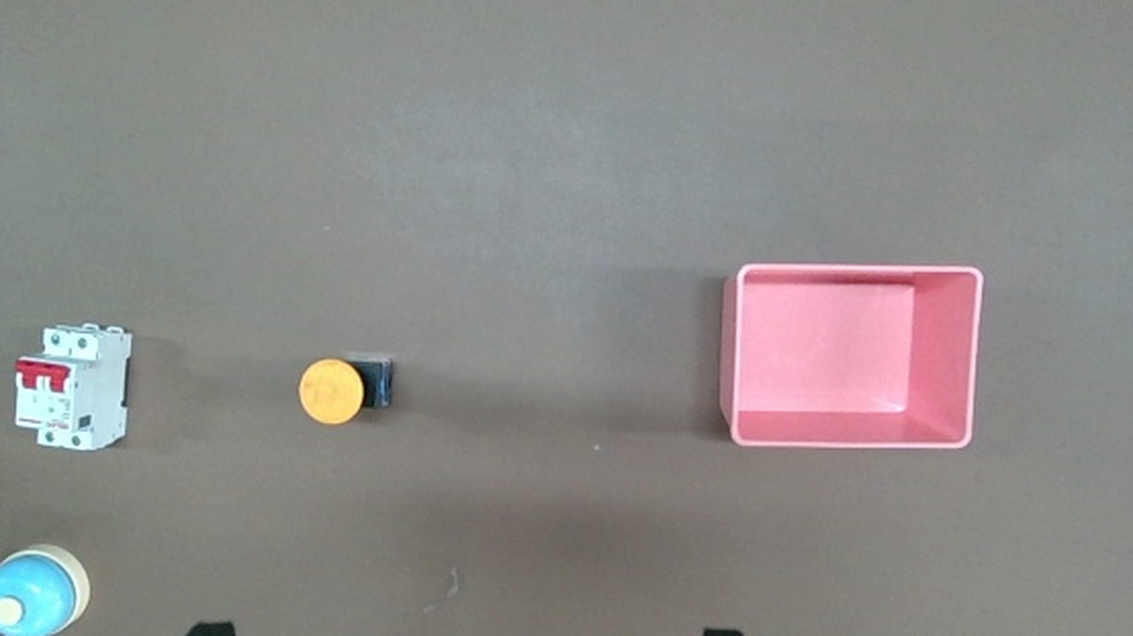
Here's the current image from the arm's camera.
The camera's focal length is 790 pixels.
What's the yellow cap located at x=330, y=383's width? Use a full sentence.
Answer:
The width across the yellow cap located at x=330, y=383 works out to 1.5 in.
